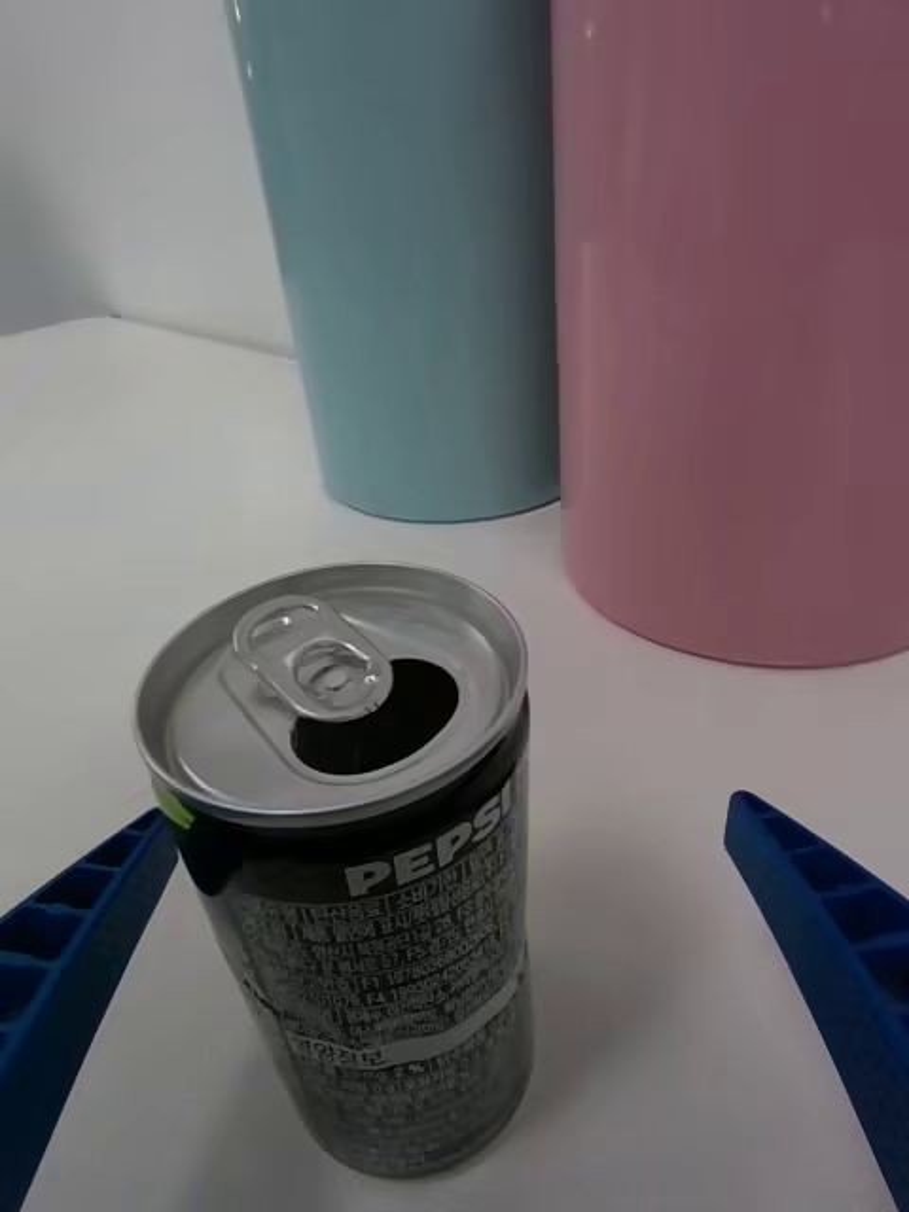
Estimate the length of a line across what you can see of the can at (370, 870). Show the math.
Actual span ≈ 4.6 cm
Edge pixels: (190, 873), (525, 869)
Apparent span = √((525 - 190)² + (873 - 869)²) = 335 px
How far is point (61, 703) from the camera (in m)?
0.264
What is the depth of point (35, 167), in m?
0.772
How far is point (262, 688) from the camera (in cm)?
10.0
